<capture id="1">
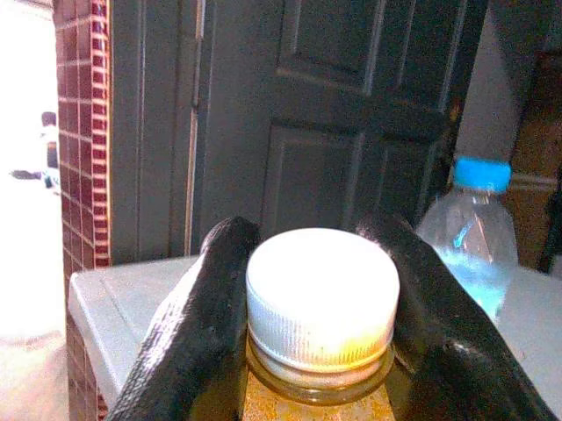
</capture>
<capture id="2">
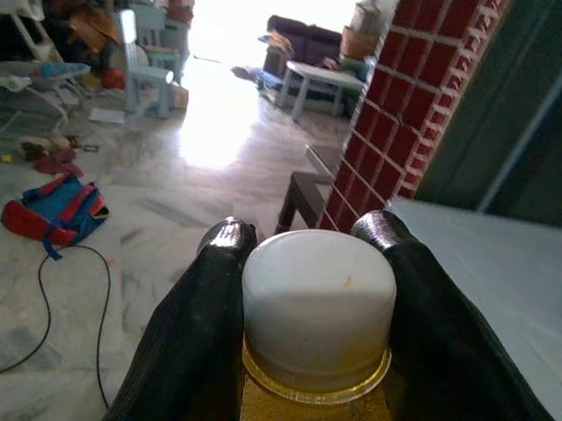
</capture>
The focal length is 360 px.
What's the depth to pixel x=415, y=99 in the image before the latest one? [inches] Approx. 33 inches
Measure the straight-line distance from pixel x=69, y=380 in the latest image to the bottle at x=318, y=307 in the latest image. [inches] Approx. 39 inches
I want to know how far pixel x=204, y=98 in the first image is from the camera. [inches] Approx. 20 inches
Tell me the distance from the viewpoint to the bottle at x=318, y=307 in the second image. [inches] Approx. 2 inches
